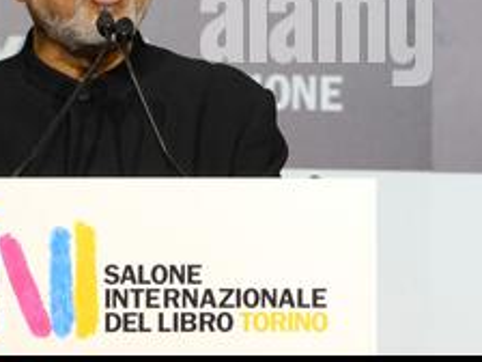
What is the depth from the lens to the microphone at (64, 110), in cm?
547.7
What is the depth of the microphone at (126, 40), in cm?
538.4
